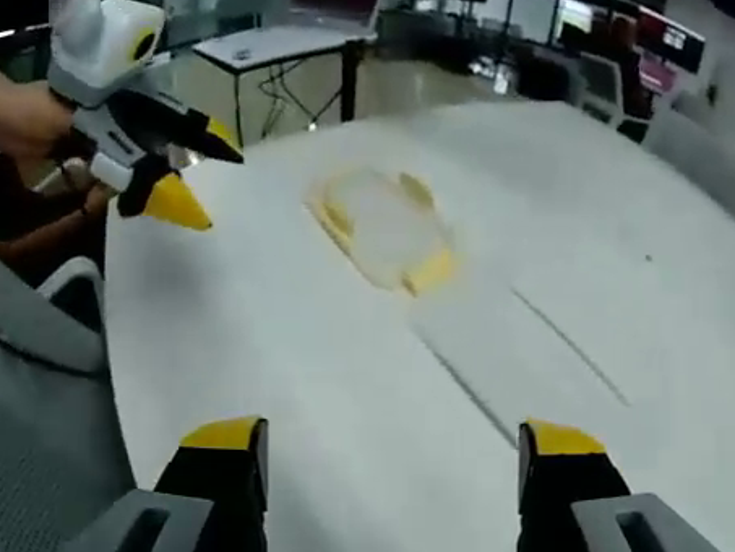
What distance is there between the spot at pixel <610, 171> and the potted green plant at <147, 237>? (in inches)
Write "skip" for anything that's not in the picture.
skip
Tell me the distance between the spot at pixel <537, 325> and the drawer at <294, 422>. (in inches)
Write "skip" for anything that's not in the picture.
skip
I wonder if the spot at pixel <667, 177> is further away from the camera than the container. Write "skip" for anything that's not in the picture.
Yes
